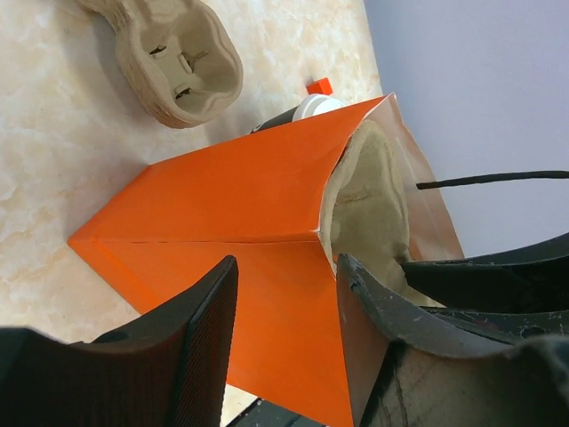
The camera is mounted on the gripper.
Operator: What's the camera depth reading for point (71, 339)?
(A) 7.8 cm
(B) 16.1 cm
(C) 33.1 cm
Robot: C
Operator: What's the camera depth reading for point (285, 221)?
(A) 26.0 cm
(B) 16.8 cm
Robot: B
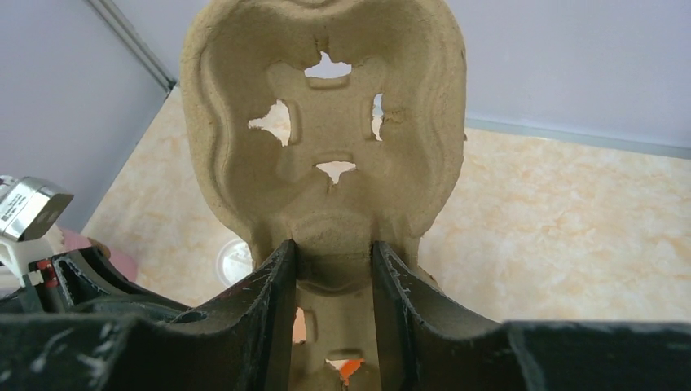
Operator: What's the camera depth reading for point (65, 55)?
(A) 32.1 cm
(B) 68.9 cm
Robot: B
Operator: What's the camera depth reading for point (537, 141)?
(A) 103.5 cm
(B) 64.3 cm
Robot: B
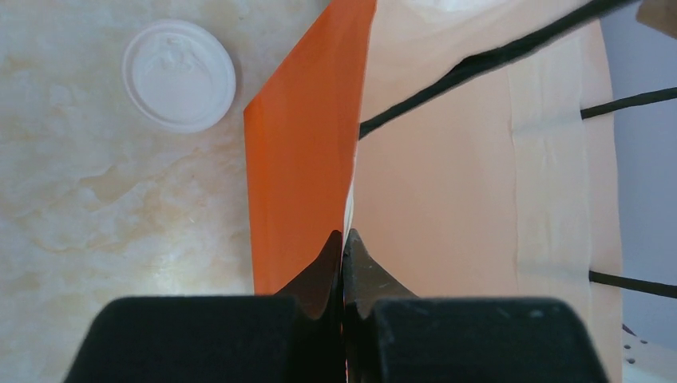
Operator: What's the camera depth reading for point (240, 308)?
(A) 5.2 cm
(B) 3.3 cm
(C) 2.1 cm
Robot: B
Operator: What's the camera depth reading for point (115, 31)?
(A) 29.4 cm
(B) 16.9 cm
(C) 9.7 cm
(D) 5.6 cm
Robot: A
